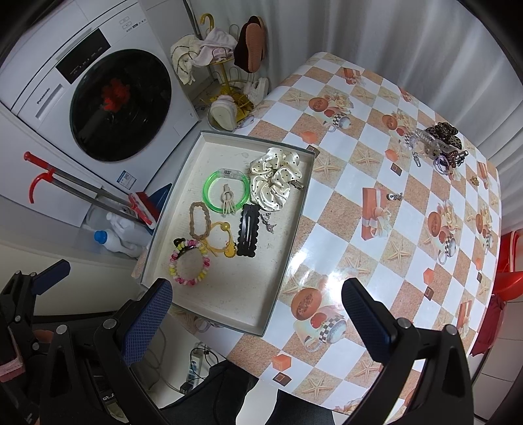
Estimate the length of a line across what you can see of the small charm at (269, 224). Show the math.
True span: about 3.3 cm
Endpoints: (264, 213), (273, 232)
Span in pixels = sqrt((273 - 264)^2 + (232 - 213)^2) = 21 px
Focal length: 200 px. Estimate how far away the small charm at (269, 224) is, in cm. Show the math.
Depth = focal length * true span / span in pixels = 200 * 3.3 / 21 = 31.4 cm
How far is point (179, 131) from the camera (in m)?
0.973
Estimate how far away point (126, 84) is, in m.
0.518
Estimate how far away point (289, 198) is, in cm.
32.1
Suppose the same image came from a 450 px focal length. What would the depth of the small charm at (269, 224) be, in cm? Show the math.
Depth = focal length * true span / span in pixels = 450 * 3.3 / 21 = 70.7 cm
